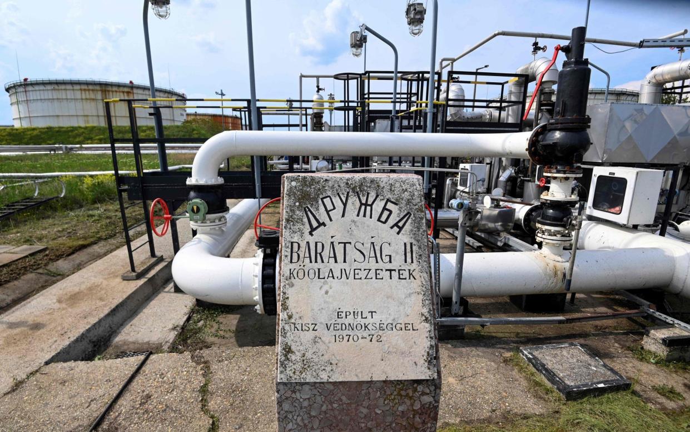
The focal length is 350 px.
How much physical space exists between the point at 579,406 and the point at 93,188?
12.2 metres

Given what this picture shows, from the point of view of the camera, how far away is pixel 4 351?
10.5 ft

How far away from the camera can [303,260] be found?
191 centimetres

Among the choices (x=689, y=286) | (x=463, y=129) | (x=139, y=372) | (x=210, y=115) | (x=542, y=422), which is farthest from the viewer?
(x=210, y=115)

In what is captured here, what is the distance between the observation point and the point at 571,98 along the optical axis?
3.19 m

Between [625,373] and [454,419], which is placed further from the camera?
[625,373]

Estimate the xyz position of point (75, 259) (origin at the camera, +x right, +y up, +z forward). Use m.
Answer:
(-4.58, -0.74, 5.89)

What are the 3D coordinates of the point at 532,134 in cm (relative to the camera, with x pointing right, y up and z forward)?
(187, 81, 344)

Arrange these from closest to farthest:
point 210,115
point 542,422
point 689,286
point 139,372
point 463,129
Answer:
point 542,422 < point 139,372 < point 689,286 < point 463,129 < point 210,115

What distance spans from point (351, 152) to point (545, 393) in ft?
9.67

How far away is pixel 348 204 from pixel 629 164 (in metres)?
5.09

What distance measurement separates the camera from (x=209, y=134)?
117 ft

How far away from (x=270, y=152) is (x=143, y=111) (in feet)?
134

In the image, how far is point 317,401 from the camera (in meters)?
1.82

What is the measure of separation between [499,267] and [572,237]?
2.74 feet

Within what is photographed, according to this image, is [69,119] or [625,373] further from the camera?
[69,119]

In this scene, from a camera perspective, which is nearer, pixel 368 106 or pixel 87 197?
pixel 368 106

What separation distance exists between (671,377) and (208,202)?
4.76 meters

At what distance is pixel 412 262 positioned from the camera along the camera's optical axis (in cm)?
192

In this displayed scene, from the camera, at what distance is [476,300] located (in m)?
4.74

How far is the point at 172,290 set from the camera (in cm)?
514

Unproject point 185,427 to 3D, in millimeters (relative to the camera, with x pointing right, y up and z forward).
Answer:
(-1119, -1493, 2439)

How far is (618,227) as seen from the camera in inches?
174
